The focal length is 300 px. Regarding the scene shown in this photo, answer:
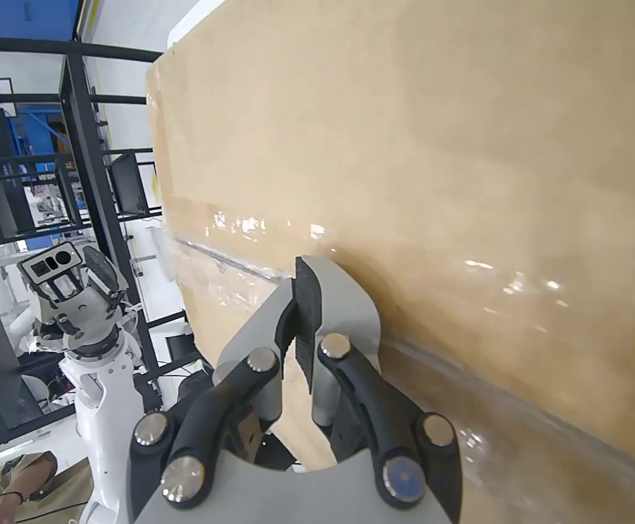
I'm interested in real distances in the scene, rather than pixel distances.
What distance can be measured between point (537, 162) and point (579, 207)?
14 millimetres

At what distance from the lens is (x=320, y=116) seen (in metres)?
0.113

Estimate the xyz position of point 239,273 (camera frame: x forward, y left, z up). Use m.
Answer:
(0.185, 0.050, -0.008)

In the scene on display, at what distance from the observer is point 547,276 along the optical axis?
0.253 feet

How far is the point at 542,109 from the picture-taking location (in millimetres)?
67

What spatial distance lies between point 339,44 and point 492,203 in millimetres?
73

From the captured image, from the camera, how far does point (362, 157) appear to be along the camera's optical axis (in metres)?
0.106

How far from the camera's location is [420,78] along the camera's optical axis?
84 millimetres

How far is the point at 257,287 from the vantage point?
0.173 meters

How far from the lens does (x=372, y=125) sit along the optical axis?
0.326ft

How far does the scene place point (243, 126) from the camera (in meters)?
0.146

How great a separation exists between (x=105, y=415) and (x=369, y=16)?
555 mm

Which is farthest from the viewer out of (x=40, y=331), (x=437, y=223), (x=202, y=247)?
(x=40, y=331)

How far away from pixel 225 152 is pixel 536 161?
0.144 metres

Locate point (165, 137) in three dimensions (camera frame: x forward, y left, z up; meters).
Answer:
(0.210, 0.112, 0.090)

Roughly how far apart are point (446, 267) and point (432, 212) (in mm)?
18

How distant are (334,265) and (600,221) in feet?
0.246

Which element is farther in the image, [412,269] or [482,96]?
[412,269]

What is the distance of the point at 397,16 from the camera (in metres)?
0.083

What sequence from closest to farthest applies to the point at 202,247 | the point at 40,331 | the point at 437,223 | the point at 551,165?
the point at 551,165 < the point at 437,223 < the point at 202,247 < the point at 40,331

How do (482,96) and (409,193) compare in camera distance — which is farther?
(409,193)

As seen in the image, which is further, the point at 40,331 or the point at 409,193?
the point at 40,331

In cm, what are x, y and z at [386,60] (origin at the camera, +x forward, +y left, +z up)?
(8.9, -2.1, 6.2)
